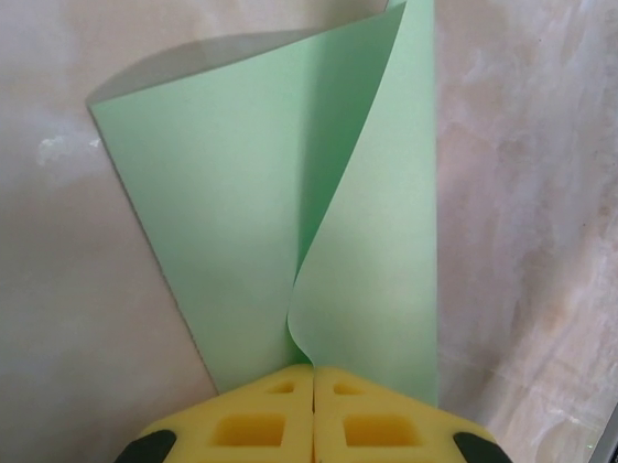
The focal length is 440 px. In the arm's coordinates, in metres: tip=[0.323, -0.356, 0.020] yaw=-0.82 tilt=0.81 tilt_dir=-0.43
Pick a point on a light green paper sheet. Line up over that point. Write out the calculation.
Light green paper sheet: at (278, 170)
Spot straight below the gripper: (305, 381)
Offset right in the image ≈ -0.009 m
Offset up in the image ≈ 0.047 m
Image right, in the arm's axes = (cos(yaw), sin(yaw)) = (cos(-0.82), sin(-0.82)) = (0.682, -0.731)
Image up, in the arm's axes = (-sin(yaw), cos(yaw)) = (0.731, 0.682)
Move = offset right × image right + offset up × image up = -0.009 × (0.682, -0.731) + 0.047 × (0.731, 0.682) = (0.028, 0.039) m
Target = tip + move = (0.323, -0.356) + (0.028, 0.039) = (0.351, -0.317) m
Distance to move = √(0.028² + 0.039²) = 0.048 m
Already lined up (within 0.02 m)? 0.048 ≥ 0.02, so no
